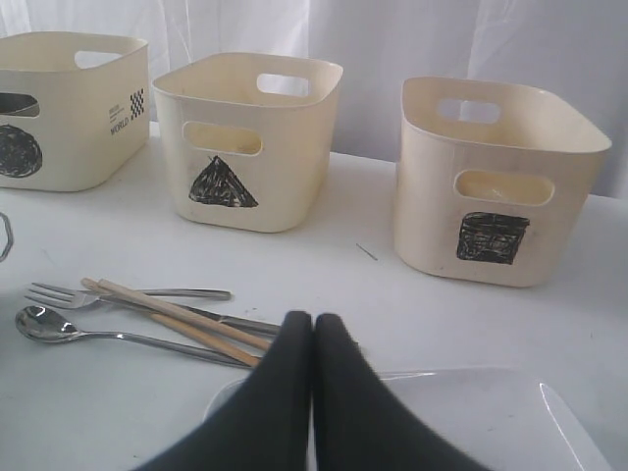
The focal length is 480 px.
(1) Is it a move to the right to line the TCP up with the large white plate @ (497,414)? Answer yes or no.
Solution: Yes.
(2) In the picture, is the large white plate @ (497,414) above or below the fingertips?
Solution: Below.
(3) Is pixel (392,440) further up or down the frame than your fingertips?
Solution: Down.
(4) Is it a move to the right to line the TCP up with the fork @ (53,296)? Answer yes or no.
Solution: No.
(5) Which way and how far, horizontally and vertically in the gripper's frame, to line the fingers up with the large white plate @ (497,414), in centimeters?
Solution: Right by 12.8 cm; down by 17.0 cm.
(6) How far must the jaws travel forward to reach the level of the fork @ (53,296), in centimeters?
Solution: 26.3 cm.
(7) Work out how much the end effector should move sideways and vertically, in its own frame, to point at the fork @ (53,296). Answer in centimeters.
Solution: Left by 21.5 cm; down by 13.7 cm.
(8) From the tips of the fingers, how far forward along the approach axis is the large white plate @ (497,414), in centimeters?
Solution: 16.0 cm.
